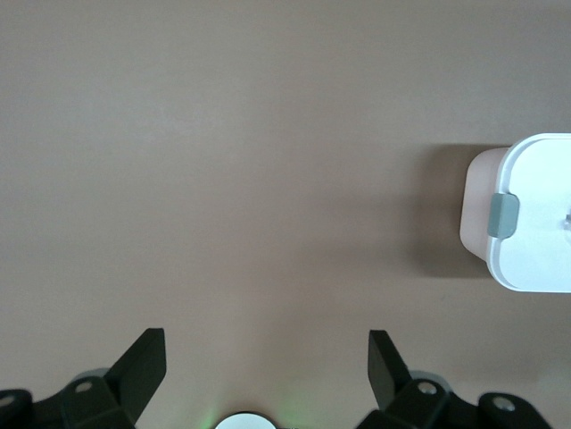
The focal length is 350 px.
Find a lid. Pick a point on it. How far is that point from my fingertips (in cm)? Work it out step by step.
Where the fingertips would meet: pixel (266, 349), depth ≈ 16.4 cm
Lid: pixel (530, 210), depth ≈ 50.4 cm
Forward = object depth - fingertip depth = 50.4 - 16.4 = 34.0 cm
Right of the fingertips ≈ 36.7 cm
Down from the fingertips ≈ -7.4 cm
Straight-line distance = sqrt(forward^2 + right^2 + down^2) = sqrt(34.0^2 + 36.7^2 + (-7.4)^2) = 50.6 cm
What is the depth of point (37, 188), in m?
0.606
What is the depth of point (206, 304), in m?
0.660
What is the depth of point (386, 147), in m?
0.624
